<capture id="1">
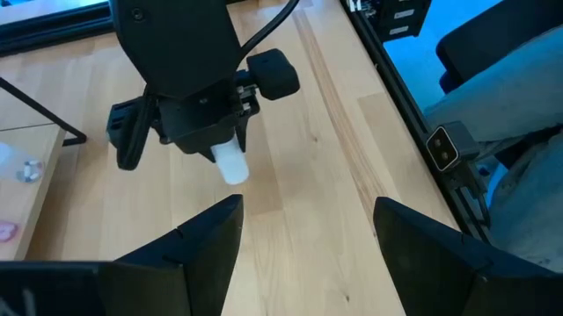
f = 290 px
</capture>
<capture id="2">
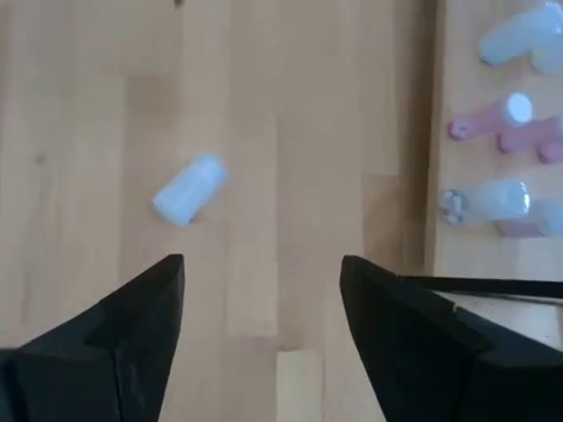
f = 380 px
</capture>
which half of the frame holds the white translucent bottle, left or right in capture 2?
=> right
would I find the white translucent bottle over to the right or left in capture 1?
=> left
